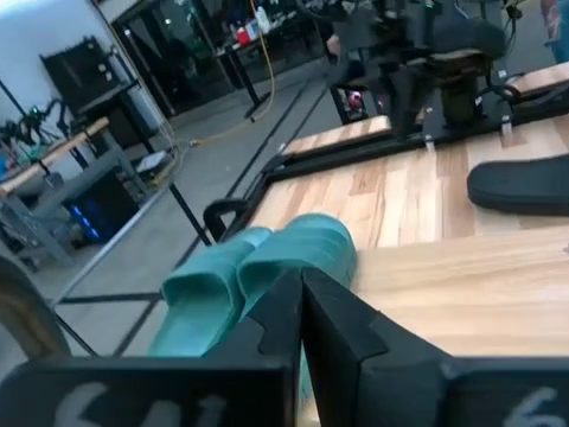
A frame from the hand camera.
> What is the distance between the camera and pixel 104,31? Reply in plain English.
From where the picture was taken, pixel 104,31 is about 4.52 m away.
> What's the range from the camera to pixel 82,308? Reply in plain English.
The image puts pixel 82,308 at a depth of 2.53 m.
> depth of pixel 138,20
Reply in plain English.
From where the picture was taken, pixel 138,20 is about 4.67 m away.
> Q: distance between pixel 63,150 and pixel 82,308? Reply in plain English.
The real-world distance between pixel 63,150 and pixel 82,308 is approximately 1.54 m.
